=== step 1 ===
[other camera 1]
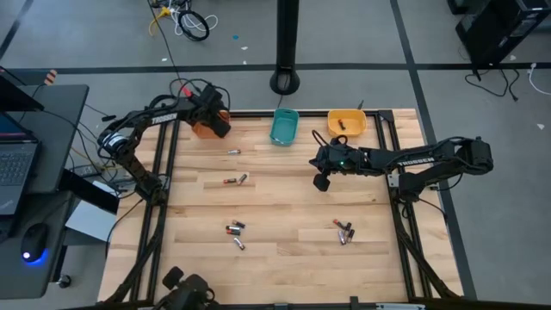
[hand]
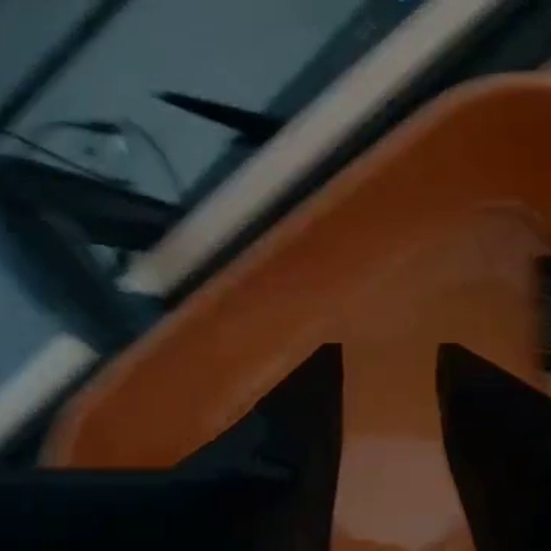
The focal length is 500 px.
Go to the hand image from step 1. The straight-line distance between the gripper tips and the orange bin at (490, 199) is 6.2cm.
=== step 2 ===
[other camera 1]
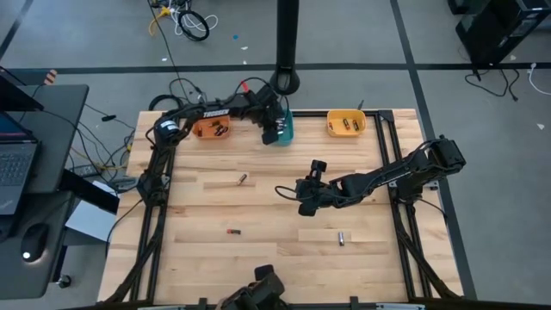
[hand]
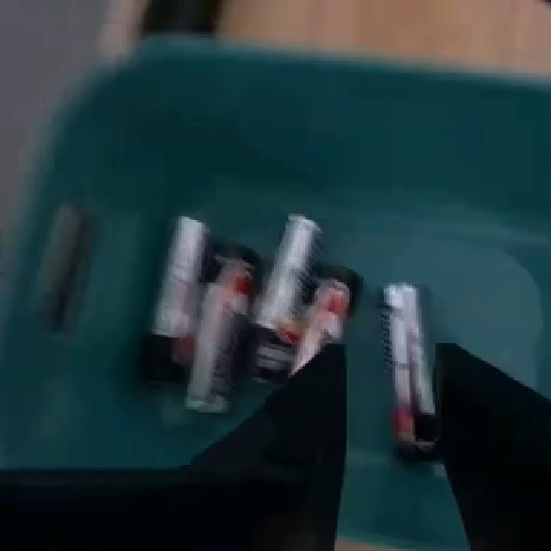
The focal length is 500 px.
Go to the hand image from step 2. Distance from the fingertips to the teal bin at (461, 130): 6.3cm.
